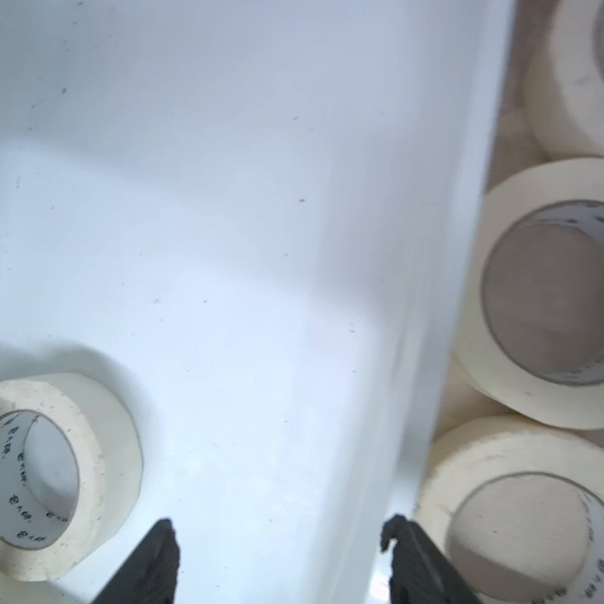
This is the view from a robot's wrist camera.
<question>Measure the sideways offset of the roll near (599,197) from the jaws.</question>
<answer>Right 146 millimeters.</answer>
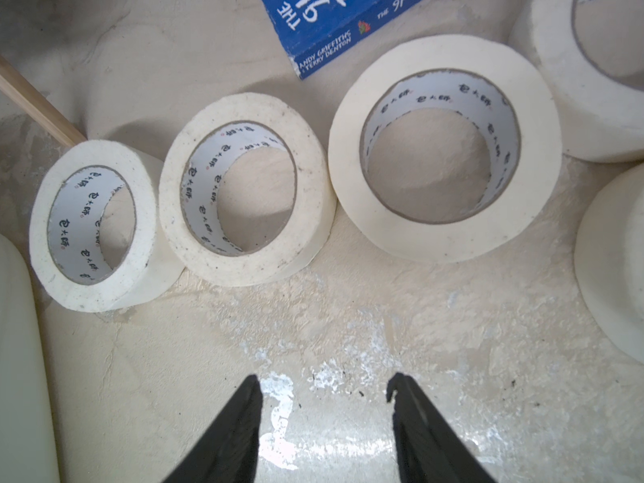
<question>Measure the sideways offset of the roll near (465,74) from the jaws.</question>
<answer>Right 73 millimeters.</answer>
